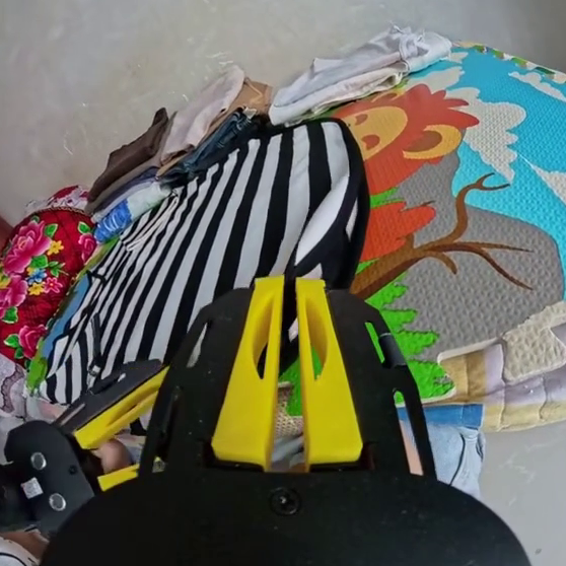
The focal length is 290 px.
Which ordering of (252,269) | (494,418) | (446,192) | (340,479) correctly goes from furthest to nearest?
1. (252,269)
2. (446,192)
3. (494,418)
4. (340,479)

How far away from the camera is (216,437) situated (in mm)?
61

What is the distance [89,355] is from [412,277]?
60.3 centimetres

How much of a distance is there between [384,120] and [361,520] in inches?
21.33

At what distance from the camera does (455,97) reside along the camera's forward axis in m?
0.36

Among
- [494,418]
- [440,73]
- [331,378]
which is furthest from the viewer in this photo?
[440,73]

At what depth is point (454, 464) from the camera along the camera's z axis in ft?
0.62

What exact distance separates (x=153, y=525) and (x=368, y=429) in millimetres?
52

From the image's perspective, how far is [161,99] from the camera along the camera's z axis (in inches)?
37.48

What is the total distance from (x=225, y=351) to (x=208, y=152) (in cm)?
80.5

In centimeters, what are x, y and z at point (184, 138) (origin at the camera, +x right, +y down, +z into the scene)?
(-28.8, -41.9, 74.4)

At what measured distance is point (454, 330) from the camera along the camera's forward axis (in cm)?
19.5

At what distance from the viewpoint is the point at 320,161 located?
1.467 ft

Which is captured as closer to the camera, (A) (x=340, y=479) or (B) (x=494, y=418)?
(A) (x=340, y=479)

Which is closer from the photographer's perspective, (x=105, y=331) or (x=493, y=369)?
(x=493, y=369)

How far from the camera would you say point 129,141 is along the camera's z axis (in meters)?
1.07

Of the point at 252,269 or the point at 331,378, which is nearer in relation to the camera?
the point at 331,378

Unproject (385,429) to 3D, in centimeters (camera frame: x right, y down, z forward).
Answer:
(2.5, 3.6, 6.2)

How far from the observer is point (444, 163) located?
29.5 centimetres

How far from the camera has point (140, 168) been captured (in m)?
0.86

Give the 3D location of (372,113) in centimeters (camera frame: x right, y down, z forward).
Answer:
(17.3, -32.6, 48.1)

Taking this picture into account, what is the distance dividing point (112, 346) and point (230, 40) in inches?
40.98

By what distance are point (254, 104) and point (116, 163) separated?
1.954ft
